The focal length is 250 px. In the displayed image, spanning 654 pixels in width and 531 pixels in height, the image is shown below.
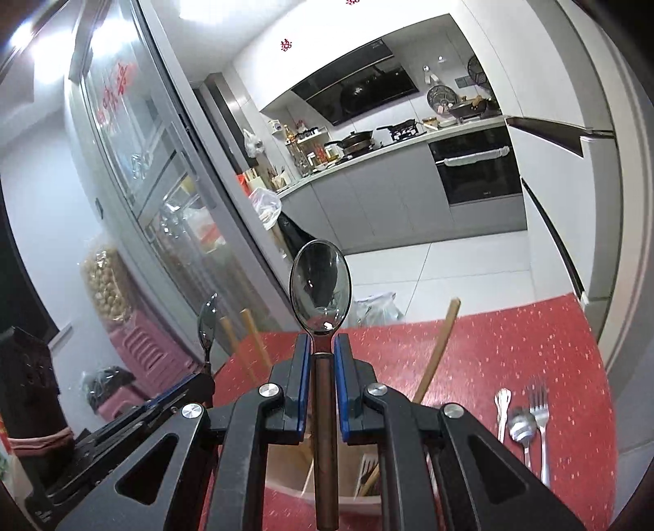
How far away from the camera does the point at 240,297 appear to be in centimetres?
80.7

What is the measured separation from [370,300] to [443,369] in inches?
29.84

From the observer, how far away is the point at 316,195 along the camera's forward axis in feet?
6.817

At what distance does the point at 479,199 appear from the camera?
137.4 cm

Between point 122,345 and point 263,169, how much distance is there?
193.4 centimetres

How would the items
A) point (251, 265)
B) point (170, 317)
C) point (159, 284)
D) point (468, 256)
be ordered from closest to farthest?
point (251, 265)
point (159, 284)
point (170, 317)
point (468, 256)

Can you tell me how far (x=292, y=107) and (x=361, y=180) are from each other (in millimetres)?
1196

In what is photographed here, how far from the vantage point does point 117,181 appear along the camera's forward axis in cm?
75.0

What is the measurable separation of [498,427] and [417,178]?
5.457 feet

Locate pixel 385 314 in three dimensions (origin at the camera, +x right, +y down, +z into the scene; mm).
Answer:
(294, 160, 1103)

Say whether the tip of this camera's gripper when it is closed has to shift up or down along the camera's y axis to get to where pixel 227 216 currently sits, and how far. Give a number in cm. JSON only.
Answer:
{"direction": "up", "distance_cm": 16.5}

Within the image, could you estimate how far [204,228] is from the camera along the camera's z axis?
72.5cm

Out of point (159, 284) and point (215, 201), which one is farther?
point (159, 284)

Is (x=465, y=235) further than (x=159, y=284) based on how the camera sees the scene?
Yes

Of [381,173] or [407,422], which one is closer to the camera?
[407,422]

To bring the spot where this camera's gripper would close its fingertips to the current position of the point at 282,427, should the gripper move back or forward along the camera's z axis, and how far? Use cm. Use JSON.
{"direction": "back", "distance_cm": 6.2}

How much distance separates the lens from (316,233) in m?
2.317

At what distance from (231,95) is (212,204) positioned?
232.5 cm

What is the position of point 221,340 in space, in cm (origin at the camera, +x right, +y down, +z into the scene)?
(-47.0, 29.1, 111.2)

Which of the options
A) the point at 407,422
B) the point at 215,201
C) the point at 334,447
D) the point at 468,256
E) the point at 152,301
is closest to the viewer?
the point at 407,422

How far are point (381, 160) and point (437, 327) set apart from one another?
5.043 feet

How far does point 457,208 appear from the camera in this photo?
4.944 feet

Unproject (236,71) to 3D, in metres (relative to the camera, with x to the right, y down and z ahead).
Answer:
(-0.814, -2.024, 1.721)

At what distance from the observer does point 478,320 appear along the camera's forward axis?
35.3cm

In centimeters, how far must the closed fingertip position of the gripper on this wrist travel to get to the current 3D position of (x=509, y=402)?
26.5

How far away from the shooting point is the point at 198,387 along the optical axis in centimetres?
14.5

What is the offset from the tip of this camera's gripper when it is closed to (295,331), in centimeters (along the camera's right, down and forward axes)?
(-6.1, 9.0, 46.8)
